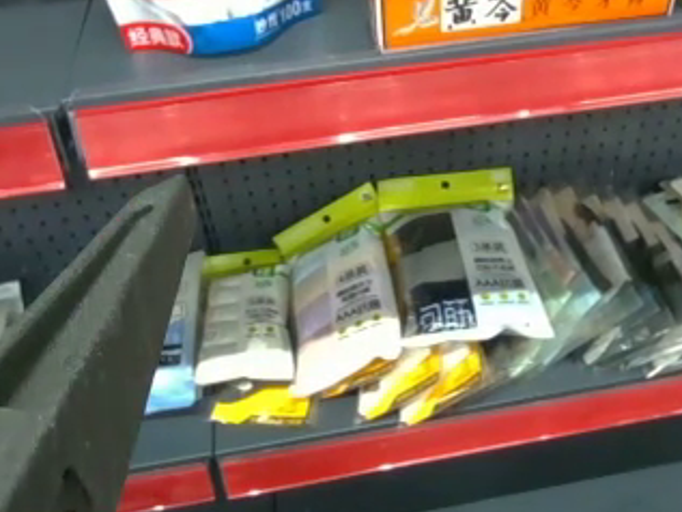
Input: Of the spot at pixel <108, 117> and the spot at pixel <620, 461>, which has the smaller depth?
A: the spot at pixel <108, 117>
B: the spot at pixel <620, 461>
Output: A
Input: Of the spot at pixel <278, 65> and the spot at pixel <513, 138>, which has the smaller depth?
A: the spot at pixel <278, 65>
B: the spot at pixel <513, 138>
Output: A
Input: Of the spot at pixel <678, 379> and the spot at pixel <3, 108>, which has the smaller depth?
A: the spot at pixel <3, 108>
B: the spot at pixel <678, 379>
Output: A
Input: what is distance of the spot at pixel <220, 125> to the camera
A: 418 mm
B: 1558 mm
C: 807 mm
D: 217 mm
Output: A
